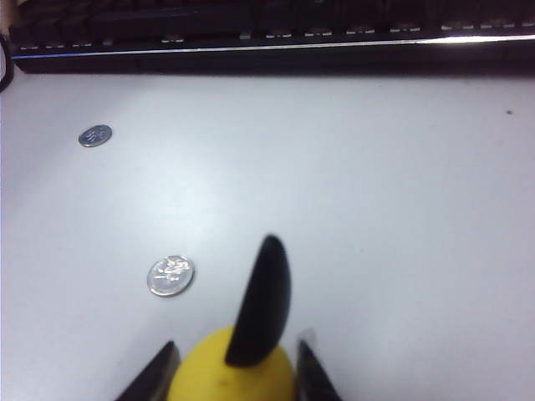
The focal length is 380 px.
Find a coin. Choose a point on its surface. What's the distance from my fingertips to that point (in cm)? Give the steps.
Where the fingertips would meet: pixel (236, 347), depth ≈ 9.6 cm
Coin: pixel (170, 276), depth ≈ 15.0 cm
Ahead = object depth − fingertip depth = 15.0 − 9.6 = 5.4 cm
Right of the fingertips ≈ -3.1 cm
Down from the fingertips ≈ -0.7 cm
Distance = √(ahead² + right² + down²) = √(5.4² + (-3.1)² + (-0.7)²) = 6.3 cm
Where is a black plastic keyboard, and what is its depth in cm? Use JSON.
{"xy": [60, 35], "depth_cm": 25.9}
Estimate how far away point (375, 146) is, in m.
0.184
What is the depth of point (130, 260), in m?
0.158
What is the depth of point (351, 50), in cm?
21.0
